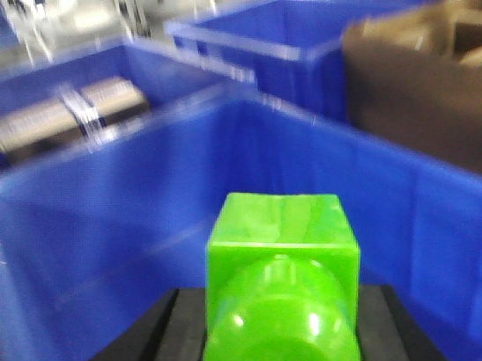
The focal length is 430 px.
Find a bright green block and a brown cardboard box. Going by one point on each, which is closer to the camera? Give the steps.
Bright green block: pixel (284, 232), depth: about 10.0 cm
Brown cardboard box: pixel (441, 88), depth: about 52.1 cm
Comparison: 10.0 < 52.1
Closer to the camera: bright green block
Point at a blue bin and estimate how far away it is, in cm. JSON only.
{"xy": [432, 239], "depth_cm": 38.5}
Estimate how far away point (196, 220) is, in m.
0.583
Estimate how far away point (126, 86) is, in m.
0.875
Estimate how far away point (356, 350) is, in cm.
8.7
